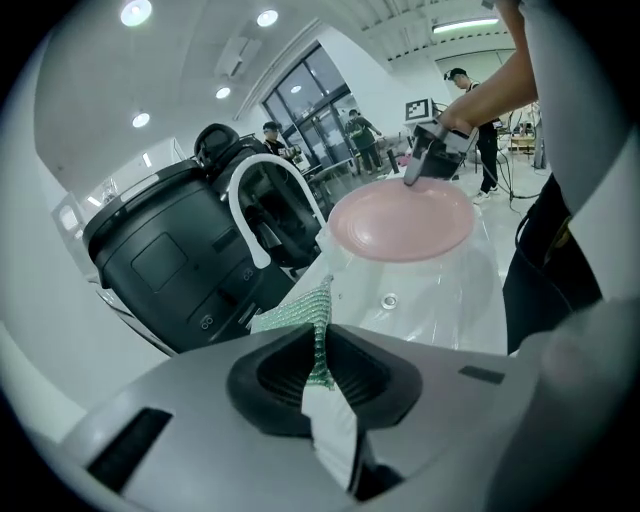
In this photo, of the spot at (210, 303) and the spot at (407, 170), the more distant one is the spot at (210, 303).
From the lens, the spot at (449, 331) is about 29.5 cm away.
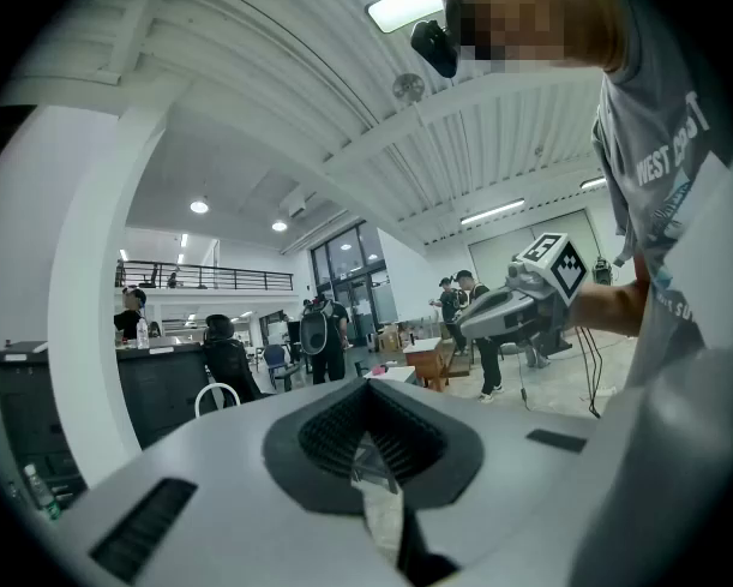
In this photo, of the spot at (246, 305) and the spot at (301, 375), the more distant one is the spot at (246, 305).
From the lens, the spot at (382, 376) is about 146.8 cm away.
